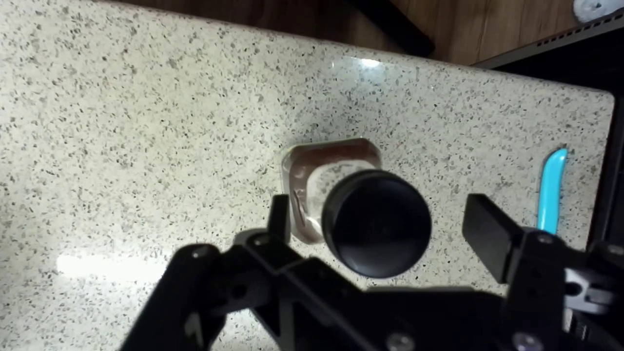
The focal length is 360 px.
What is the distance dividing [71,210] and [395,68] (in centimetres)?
33.1

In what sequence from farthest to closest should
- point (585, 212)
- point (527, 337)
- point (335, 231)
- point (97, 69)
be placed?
point (585, 212), point (97, 69), point (335, 231), point (527, 337)

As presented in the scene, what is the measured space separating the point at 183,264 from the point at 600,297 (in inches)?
5.10

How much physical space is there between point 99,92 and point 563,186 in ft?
1.530

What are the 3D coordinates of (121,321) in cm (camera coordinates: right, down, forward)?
(-18.4, 13.8, 34.1)

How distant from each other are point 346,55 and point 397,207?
0.230 m

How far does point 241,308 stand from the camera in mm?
119

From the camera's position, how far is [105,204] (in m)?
0.331

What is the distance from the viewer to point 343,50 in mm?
340

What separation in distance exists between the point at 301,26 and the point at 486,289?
946 millimetres

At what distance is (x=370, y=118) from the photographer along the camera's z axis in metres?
0.349

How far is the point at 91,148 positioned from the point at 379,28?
3.122 ft

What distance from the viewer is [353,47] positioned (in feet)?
1.130

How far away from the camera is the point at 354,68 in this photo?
1.124 ft

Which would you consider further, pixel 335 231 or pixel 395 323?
pixel 335 231

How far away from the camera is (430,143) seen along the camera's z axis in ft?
1.173

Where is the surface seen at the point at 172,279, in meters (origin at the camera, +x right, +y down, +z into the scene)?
(-0.039, 0.028, 0.097)

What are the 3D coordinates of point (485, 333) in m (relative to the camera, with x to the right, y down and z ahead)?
(0.040, 0.037, 0.083)

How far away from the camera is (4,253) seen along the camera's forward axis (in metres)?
0.326

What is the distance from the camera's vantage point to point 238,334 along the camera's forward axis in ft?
1.156

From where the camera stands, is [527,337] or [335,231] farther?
[335,231]

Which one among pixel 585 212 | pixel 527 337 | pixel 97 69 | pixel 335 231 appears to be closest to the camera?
pixel 527 337

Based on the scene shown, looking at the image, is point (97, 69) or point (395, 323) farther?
point (97, 69)
